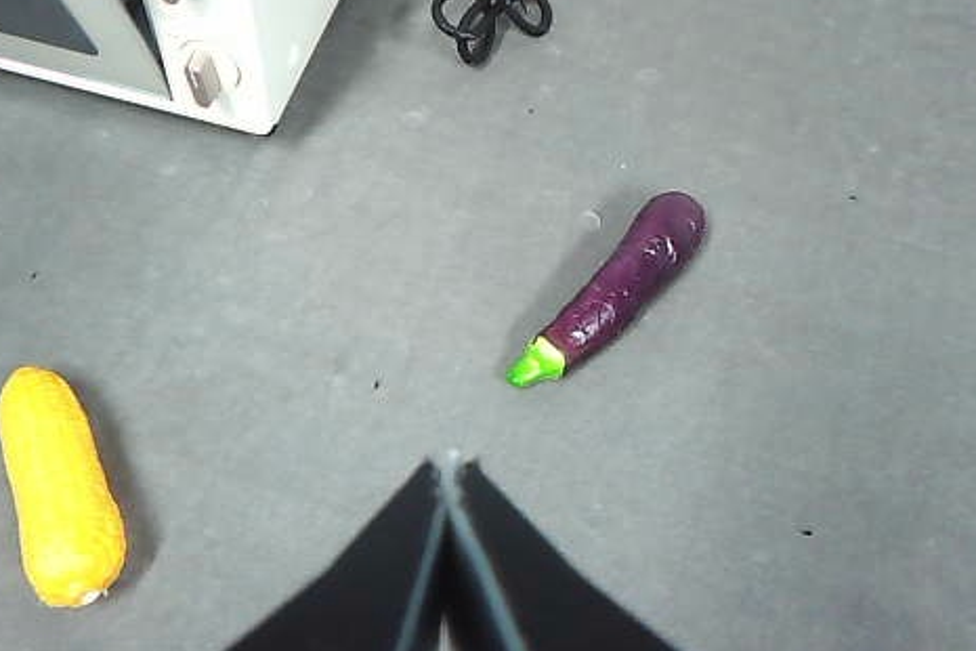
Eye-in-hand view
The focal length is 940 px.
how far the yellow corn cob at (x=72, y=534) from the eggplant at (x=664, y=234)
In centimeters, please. approx. 35.6 centimeters
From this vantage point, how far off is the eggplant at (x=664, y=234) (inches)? approx. 22.0 inches
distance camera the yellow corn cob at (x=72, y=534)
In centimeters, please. approx. 44.2 centimeters
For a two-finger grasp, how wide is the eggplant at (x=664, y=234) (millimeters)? approx. 33 millimeters
